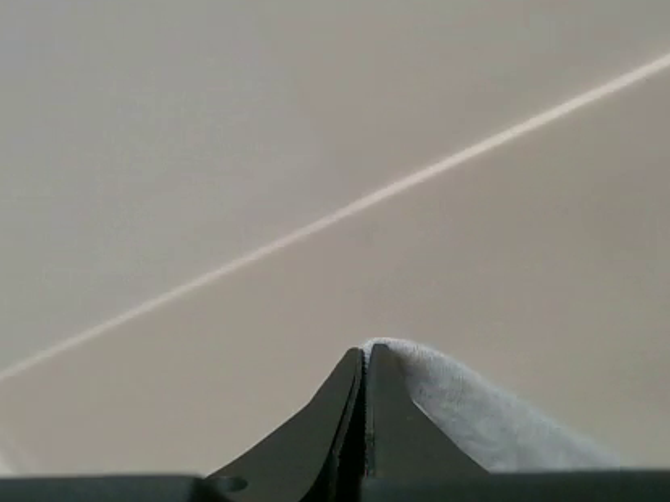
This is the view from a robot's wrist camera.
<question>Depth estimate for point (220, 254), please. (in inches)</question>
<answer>25 inches or so.</answer>
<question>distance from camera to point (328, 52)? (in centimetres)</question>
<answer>It's roughly 54 centimetres from the lens.</answer>
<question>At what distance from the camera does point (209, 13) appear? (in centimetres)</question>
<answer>I'd estimate 56 centimetres.</answer>
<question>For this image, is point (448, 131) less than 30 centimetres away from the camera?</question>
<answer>No</answer>
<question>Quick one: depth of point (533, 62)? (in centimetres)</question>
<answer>Roughly 49 centimetres from the viewpoint.</answer>
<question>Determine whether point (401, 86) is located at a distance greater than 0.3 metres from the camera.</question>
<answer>Yes</answer>
